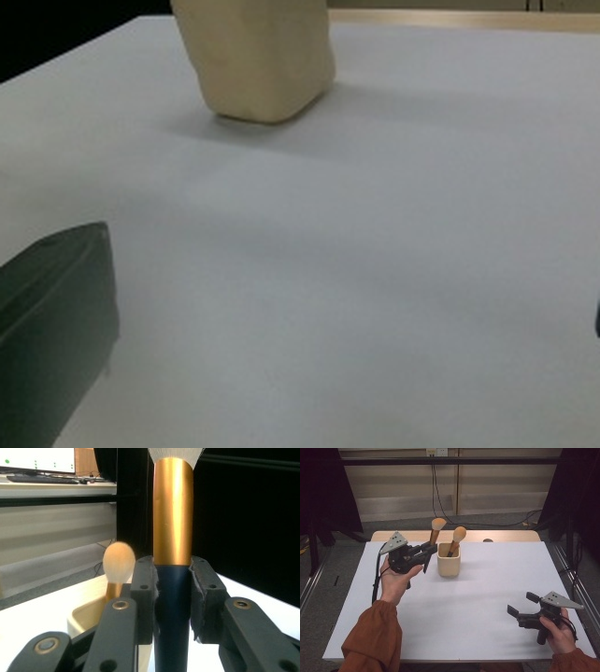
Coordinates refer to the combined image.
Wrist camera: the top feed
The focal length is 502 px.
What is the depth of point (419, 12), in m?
0.53
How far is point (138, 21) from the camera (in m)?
0.64
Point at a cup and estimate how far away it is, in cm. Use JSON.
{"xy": [256, 30], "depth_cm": 29.9}
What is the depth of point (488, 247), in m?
0.22
